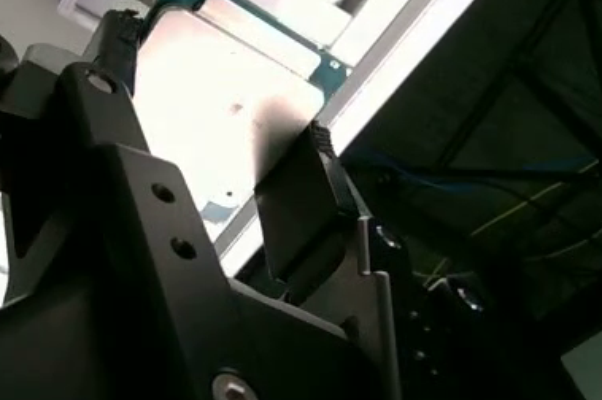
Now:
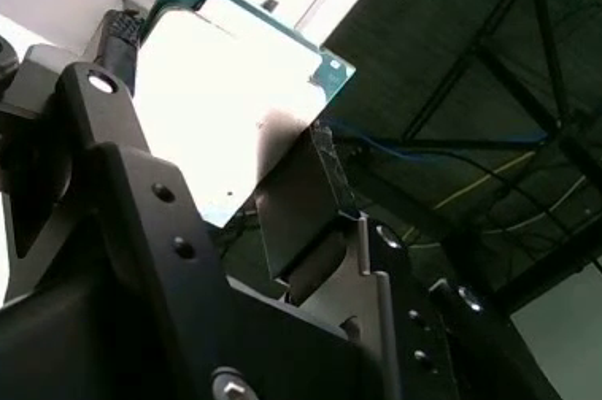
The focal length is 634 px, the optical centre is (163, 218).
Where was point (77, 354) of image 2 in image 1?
on the gripper
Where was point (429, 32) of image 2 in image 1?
[462, 51]
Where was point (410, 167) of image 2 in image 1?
[443, 194]
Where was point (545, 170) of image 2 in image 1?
[591, 193]
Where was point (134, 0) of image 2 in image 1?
hidden
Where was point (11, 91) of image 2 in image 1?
on the gripper
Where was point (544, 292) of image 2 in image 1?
[597, 333]
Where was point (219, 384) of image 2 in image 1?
on the gripper
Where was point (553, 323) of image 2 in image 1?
out of view
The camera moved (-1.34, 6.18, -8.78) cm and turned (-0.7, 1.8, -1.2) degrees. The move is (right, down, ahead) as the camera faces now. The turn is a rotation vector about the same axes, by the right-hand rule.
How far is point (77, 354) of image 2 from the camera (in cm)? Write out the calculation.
Match in image 1: it moves with the camera, so can't triangulate
Estimated depth ≈ 7.3 cm
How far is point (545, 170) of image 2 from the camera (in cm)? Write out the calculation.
Match in image 1: (591, 193)
Lens distortion: too large to triangulate
Estimated depth ≈ 143.9 cm
